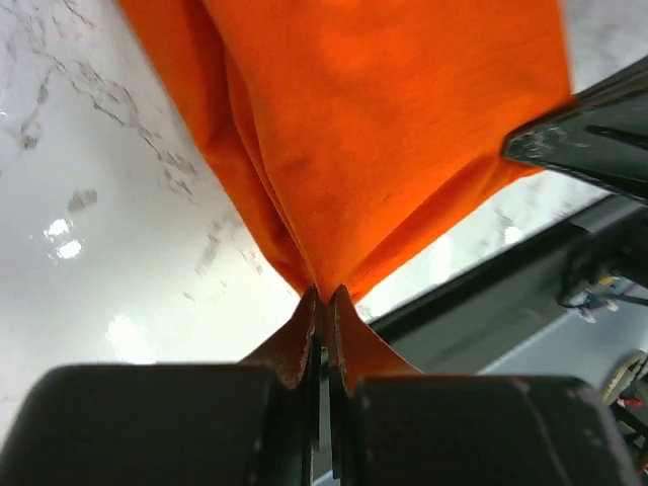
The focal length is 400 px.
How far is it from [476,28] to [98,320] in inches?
7.80

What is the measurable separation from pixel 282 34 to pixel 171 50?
0.119 ft

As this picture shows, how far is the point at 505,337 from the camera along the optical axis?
1.255 feet

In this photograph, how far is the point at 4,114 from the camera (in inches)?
4.66

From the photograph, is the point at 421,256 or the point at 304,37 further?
the point at 421,256

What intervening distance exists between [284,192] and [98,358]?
0.381 feet

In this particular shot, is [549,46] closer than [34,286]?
No

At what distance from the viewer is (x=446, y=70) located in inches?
6.31

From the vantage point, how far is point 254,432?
32 millimetres

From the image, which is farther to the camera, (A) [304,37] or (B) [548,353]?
(B) [548,353]

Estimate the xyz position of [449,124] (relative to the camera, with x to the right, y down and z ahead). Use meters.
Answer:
(0.051, -0.051, 0.167)

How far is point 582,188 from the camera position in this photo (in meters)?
0.324

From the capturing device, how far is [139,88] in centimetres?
13.3

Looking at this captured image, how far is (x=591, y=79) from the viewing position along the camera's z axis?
258 millimetres

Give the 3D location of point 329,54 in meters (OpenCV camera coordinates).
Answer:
(0.000, -0.065, 0.135)

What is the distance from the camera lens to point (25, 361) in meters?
0.158

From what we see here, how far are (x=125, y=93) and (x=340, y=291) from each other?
0.098 m

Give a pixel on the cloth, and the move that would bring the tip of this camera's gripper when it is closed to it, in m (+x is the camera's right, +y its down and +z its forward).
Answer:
(385,132), offset (0.023, -0.062, 0.002)
